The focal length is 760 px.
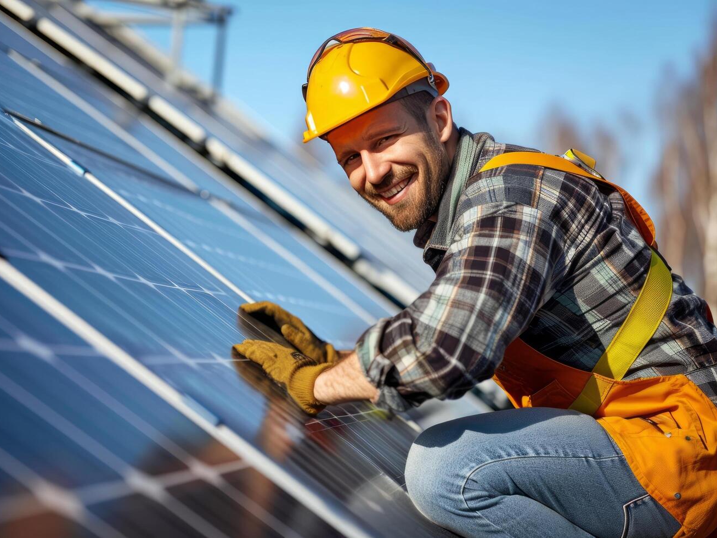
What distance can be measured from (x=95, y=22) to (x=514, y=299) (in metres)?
9.69

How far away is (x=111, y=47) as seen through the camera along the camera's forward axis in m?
9.06

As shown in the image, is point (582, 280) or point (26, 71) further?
point (26, 71)

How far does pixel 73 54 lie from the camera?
6783mm

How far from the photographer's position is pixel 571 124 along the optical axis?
88.2 feet

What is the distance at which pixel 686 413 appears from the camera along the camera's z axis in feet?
8.50

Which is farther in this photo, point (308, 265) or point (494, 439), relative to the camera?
point (308, 265)

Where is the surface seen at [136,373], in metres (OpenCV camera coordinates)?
(-0.56, 0.26, 1.93)

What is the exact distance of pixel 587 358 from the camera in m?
2.76

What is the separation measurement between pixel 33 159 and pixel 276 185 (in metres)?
3.19

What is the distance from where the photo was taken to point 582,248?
262 cm

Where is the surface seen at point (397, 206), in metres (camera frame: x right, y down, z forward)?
(0.16, -0.26, 3.11)

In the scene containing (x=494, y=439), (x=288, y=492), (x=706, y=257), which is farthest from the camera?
(x=706, y=257)

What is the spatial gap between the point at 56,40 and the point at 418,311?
5.73m

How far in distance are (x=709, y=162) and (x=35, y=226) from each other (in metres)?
19.5

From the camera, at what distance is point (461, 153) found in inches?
120

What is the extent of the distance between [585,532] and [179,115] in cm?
523

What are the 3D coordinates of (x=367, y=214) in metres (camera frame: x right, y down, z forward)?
(0.12, -0.72, 10.04)

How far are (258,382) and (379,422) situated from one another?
0.85 m

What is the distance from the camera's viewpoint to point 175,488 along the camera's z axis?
159 centimetres

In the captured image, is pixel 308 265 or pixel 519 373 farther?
pixel 308 265

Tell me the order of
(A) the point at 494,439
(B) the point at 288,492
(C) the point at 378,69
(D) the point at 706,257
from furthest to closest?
(D) the point at 706,257 > (C) the point at 378,69 > (A) the point at 494,439 > (B) the point at 288,492

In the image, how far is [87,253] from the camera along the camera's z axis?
2.46m
